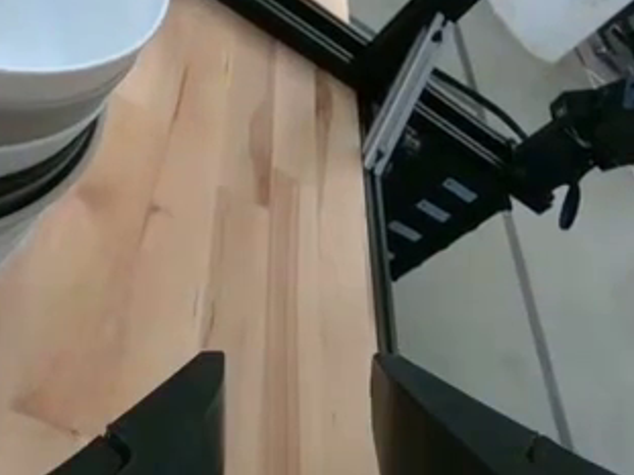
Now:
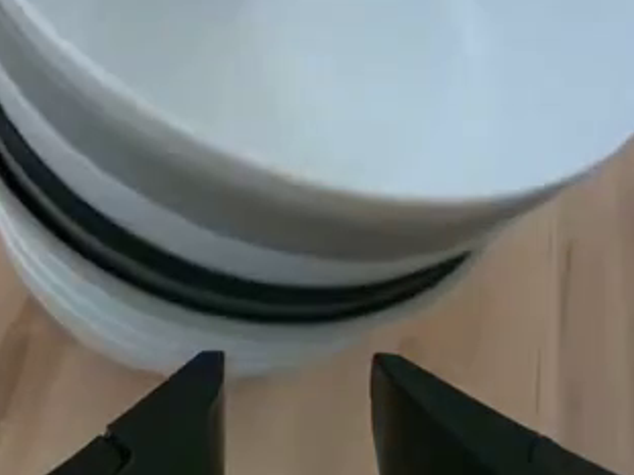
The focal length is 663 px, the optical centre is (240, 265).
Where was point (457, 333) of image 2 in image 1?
[86, 383]
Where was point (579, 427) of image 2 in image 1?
out of view
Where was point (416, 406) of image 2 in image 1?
on the gripper
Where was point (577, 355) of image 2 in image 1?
hidden
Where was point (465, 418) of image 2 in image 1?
on the gripper
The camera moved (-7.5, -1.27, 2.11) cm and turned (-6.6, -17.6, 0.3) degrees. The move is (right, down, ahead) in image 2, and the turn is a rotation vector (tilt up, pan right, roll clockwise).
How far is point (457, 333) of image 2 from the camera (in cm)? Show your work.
In image 1: (86, 383)
Lens distortion: small
Without the rotation = (86, 383) rotated by (6.6, 17.6, -0.3) degrees = (294, 303)
Shift in x = 294 - 457 = -163 px
Pixels from centre = 294 - 240 = 54 px
Depth = (focal length · move right - pixels from centre · move ahead) / shift = (663 · (-7.5) - 54 · 2.11) / (-163) = (-4972.5 - 113.94) / (-163) = -5086.44 / (-163) = 31.2 cm
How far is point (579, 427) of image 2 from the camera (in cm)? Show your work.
In image 1: out of view, so can't triangulate
Depth ≈ 31.1 cm
